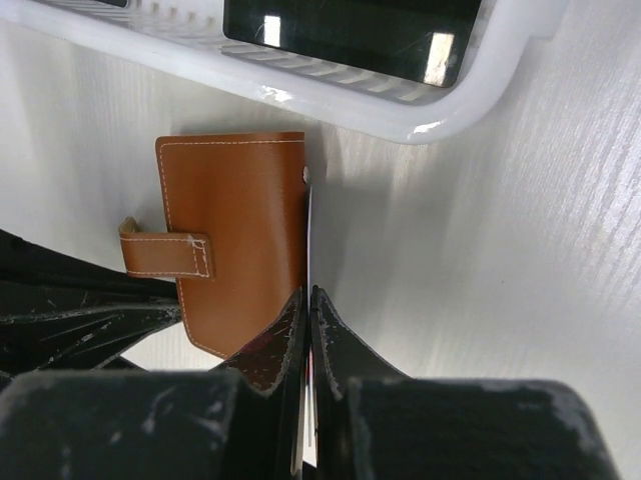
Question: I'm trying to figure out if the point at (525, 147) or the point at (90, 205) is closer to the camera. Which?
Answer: the point at (525, 147)

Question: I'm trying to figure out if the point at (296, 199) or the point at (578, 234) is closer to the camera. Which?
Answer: the point at (578, 234)

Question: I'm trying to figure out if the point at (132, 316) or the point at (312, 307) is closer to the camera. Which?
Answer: the point at (312, 307)

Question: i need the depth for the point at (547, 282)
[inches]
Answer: roughly 5.2 in

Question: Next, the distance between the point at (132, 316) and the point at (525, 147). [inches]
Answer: roughly 7.2 in

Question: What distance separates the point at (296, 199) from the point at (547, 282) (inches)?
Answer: roughly 3.6 in

